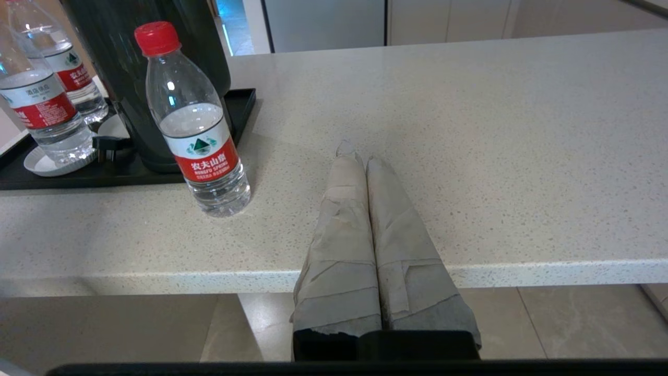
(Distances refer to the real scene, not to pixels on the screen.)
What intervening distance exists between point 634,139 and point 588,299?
3.231 ft

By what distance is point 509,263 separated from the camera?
1.031 feet

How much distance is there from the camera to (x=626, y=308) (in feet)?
3.706

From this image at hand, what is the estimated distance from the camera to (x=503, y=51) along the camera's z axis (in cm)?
67.6

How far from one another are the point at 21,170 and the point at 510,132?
2.313ft

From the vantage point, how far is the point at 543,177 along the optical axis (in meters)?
0.395

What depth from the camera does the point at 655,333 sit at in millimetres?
1074

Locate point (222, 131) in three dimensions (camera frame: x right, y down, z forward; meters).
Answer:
(-0.110, -0.054, 0.330)

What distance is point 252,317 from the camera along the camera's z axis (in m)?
1.152

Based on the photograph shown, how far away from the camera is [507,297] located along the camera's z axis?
3.885 ft

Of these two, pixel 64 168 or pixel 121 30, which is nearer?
pixel 121 30

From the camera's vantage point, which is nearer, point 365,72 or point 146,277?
point 146,277

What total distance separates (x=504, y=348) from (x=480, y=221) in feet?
3.136

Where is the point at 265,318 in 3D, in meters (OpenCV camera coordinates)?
(-0.238, 0.451, 1.145)

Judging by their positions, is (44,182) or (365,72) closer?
(44,182)

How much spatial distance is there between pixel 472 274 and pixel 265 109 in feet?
1.339

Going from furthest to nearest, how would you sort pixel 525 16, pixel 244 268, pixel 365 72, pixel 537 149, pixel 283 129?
pixel 525 16 → pixel 365 72 → pixel 283 129 → pixel 537 149 → pixel 244 268

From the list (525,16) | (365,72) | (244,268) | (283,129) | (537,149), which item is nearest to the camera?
(244,268)

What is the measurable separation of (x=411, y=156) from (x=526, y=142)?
15.7cm

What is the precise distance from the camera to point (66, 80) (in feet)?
1.727

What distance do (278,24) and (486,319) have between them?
1657mm

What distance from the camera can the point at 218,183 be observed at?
0.353m

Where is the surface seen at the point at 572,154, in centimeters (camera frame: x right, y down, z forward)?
(30.2, -4.0, 42.2)
